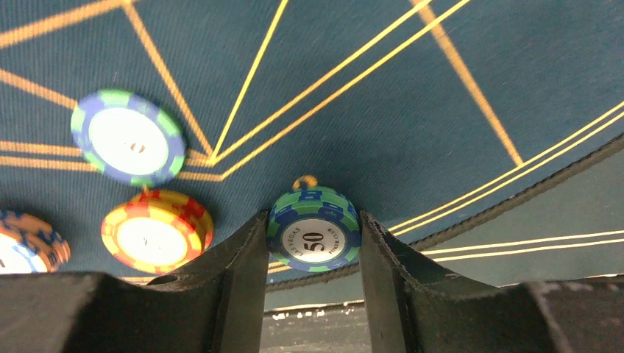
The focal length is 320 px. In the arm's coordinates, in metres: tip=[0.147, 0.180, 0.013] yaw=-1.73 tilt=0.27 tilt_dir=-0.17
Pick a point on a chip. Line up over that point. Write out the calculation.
Chip: at (126, 134)
Where the gripper would land: (313, 237)
Gap right in the picture: about -0.068 m
Gap up in the picture: about 0.054 m
Picture right, in the arm's axes = (cos(yaw), sin(yaw)) = (cos(-1.73), sin(-1.73)) = (-0.159, -0.987)
Picture up, in the arm's axes = (-sin(yaw), cos(yaw)) = (0.987, -0.159)
Move = gap right * picture right + gap up * picture up = -0.068 * (-0.159, -0.987) + 0.054 * (0.987, -0.159) = (0.064, 0.059) m
Goal = tip + move = (0.147, 0.180) + (0.064, 0.059) = (0.211, 0.239) m
Distance to move = sqrt(0.064^2 + 0.059^2) = 0.087 m
Lined up before the move (within 0.02 m)? 0.087 >= 0.02, so no
